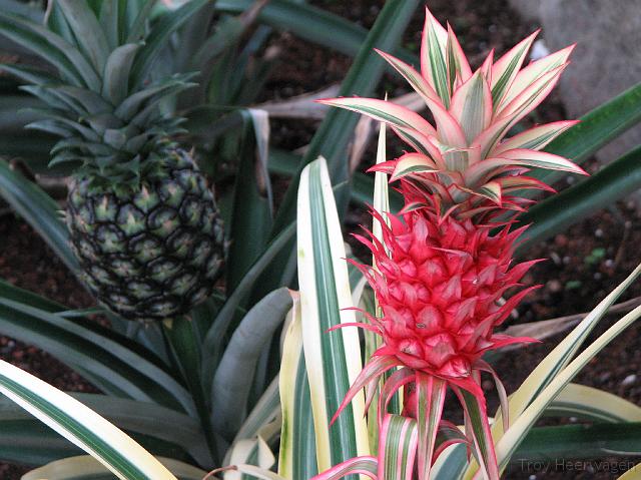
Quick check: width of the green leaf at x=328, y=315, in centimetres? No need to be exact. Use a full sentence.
The span of the green leaf at x=328, y=315 from edge to edge is 4 cm.
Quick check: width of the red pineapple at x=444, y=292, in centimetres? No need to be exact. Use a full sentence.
The real width of the red pineapple at x=444, y=292 is roughly 9 cm.
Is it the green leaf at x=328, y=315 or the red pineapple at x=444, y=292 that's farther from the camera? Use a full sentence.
Depth comparison of the green leaf at x=328, y=315 and the red pineapple at x=444, y=292: the farther is the green leaf.
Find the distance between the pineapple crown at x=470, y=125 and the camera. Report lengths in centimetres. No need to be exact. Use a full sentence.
Seen from the camera, the pineapple crown at x=470, y=125 lies at a depth of 61 cm.
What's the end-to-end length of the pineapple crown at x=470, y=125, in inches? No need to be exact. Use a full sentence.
The estimated length of the pineapple crown at x=470, y=125 is 6 in.
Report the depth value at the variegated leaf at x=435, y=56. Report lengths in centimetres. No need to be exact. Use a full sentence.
From where the picture was taken, the variegated leaf at x=435, y=56 is about 64 cm away.
